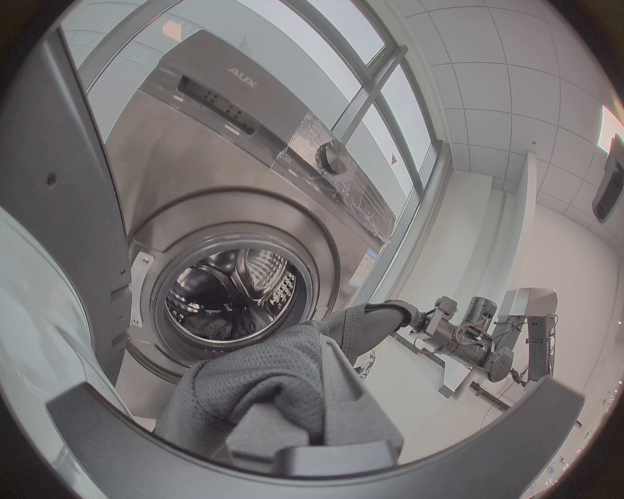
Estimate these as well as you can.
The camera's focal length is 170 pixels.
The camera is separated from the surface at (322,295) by 39.6 centimeters.
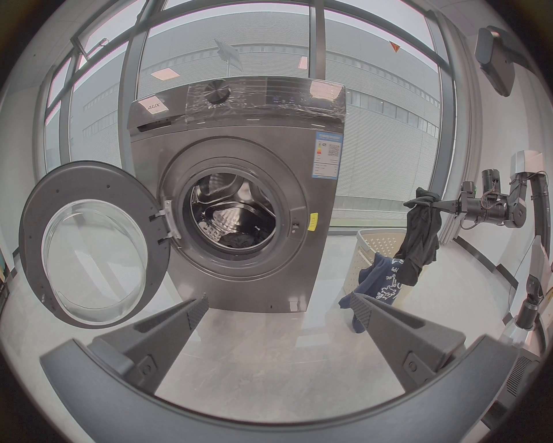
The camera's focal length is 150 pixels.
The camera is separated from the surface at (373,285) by 45.4 centimeters.
